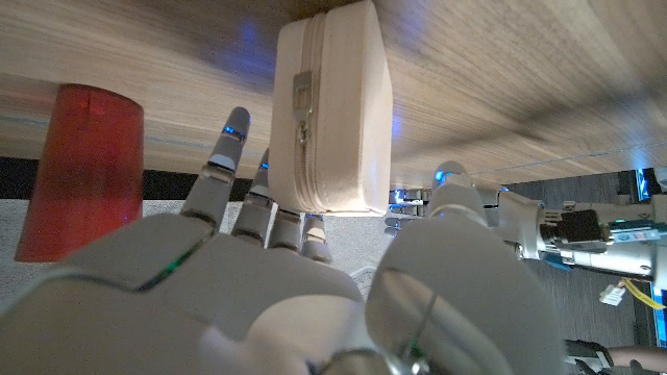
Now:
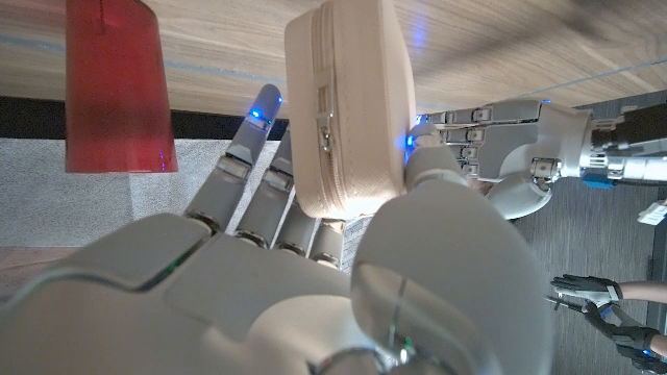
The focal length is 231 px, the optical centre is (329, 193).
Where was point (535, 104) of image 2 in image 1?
[494, 192]
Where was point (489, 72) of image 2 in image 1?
[454, 156]
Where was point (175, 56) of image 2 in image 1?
[161, 134]
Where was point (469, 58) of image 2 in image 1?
[435, 147]
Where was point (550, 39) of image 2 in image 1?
[502, 138]
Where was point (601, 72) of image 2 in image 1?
[549, 160]
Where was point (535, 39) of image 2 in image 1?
[489, 138]
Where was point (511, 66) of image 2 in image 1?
[472, 153]
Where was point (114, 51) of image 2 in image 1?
[91, 145]
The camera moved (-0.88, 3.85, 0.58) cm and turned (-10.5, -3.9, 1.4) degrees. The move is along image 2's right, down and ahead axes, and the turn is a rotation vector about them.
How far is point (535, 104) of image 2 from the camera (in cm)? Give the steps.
In image 1: (494, 192)
Lens distortion: small, but non-square pixels can throw off triangulation
Depth by eye: about 26.6 cm
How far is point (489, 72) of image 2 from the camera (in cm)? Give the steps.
In image 1: (454, 156)
Lens distortion: small, but non-square pixels can throw off triangulation
Depth by eye: about 34.7 cm
